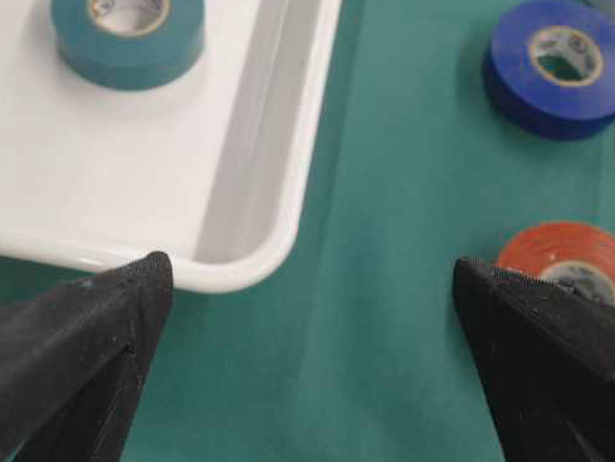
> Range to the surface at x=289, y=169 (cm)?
32.1 centimetres.
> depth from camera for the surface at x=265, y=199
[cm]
33.3 centimetres.
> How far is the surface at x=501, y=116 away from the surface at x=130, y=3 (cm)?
19.0 centimetres.
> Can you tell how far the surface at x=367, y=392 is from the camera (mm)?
324 millimetres.
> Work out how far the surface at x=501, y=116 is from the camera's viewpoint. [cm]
39.5 centimetres.
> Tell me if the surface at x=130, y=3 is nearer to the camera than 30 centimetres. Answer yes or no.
No.
